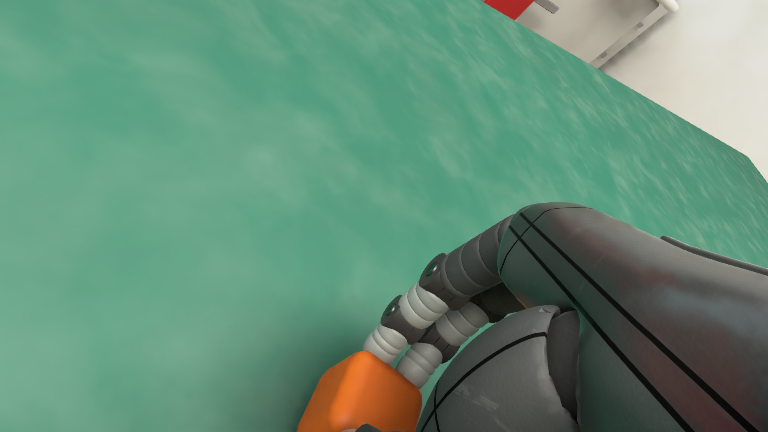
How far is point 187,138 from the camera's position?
19.8 centimetres

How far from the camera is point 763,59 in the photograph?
2001mm

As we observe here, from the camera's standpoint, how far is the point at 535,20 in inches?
72.78

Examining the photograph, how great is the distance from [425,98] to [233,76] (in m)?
0.153

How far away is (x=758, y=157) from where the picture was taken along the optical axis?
6.524 feet

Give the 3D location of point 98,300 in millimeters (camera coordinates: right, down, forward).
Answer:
(-89, 26, 146)

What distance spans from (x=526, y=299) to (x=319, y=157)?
16.6 centimetres

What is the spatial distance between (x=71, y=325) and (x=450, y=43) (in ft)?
1.242

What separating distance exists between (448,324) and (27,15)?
0.652ft

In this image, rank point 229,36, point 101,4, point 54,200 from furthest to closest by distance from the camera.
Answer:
point 229,36 > point 101,4 > point 54,200

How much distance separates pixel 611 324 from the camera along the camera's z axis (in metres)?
0.064

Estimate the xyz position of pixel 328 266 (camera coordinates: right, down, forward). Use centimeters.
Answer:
(-2.5, 2.2, 20.8)

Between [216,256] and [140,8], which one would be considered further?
[140,8]

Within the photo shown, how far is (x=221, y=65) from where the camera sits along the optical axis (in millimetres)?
234

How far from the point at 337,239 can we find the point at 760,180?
1.399 m

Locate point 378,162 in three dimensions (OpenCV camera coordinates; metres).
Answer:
(-0.003, -0.031, 0.270)

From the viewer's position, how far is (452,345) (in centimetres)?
16.0

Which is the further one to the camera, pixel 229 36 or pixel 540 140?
pixel 540 140

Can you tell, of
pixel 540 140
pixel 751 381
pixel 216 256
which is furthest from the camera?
pixel 540 140

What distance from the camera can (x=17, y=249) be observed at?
140 mm

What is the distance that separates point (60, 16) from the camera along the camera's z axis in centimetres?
19.2

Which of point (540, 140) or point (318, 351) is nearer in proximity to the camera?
point (318, 351)

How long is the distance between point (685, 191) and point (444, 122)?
1.663 feet
